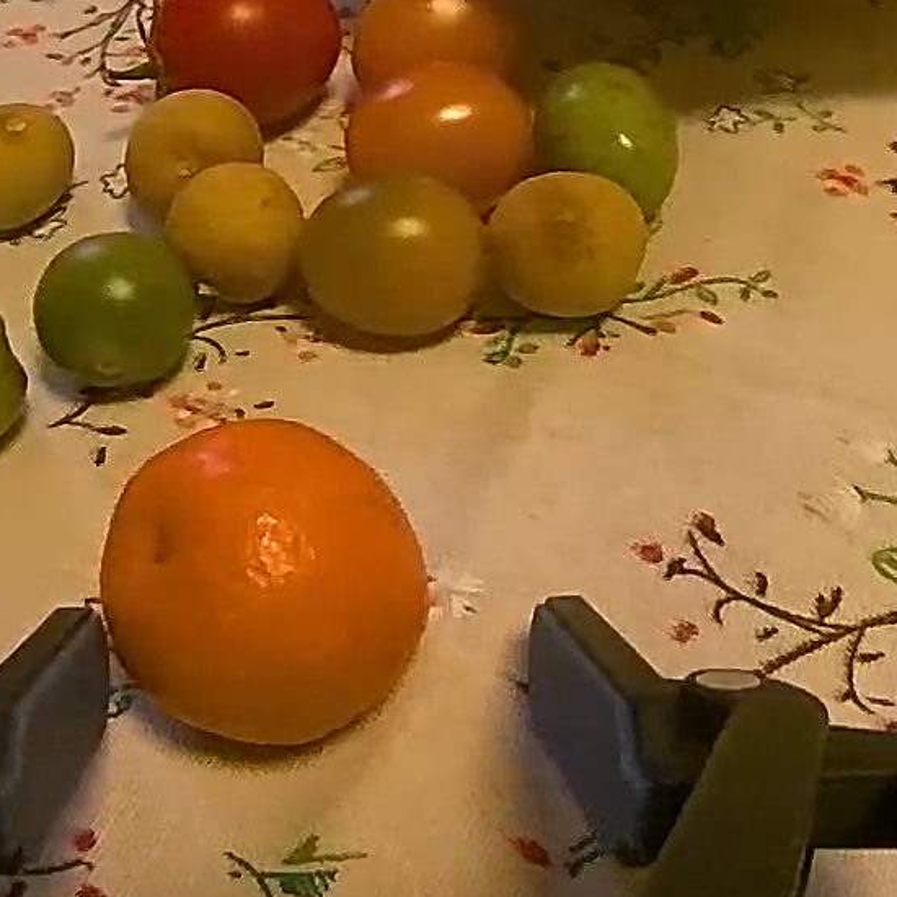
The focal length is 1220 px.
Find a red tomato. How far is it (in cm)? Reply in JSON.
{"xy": [245, 25], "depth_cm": 23.9}
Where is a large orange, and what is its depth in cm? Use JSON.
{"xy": [263, 592], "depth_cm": 14.0}
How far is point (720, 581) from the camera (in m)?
0.163
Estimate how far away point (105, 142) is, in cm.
26.1
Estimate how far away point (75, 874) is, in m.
0.148
